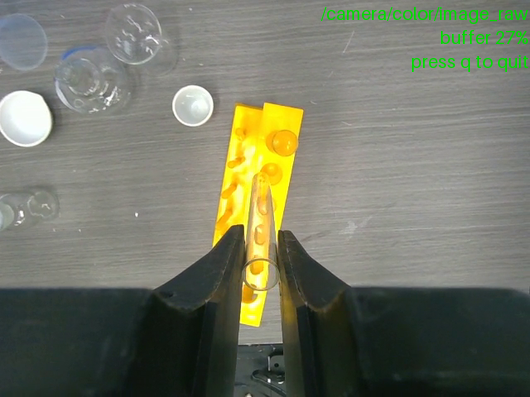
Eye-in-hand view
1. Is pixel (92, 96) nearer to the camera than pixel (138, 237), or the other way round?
pixel (92, 96)
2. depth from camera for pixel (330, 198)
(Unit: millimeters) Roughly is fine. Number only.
413
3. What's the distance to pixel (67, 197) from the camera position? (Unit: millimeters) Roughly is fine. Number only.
418
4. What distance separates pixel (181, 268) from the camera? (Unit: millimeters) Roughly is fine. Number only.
430
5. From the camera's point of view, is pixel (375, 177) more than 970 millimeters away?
no
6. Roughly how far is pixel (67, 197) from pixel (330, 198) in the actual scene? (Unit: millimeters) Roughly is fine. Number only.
339
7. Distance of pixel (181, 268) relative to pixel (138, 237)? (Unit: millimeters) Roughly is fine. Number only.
69
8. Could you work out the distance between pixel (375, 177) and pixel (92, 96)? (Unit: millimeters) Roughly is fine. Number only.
340
